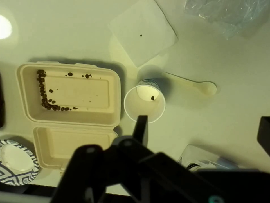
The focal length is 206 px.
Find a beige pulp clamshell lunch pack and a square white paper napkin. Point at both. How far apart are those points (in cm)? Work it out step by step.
Beige pulp clamshell lunch pack: at (75, 122), depth ≈ 53.1 cm
Square white paper napkin: at (145, 35), depth ≈ 49.0 cm
Difference across the image ≈ 28.2 cm
Depth difference = 53.1 - 49.0 = 4.1 cm
Distance = sqrt(difference across the image^2 + depth difference^2) = sqrt(28.2^2 + 4.1^2) = 28.5 cm
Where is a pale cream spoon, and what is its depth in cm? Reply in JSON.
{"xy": [193, 82], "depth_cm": 53.0}
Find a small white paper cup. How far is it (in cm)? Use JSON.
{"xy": [136, 105], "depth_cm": 49.0}
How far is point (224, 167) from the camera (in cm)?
58.3
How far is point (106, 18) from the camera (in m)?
0.477
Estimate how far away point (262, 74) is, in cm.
52.4
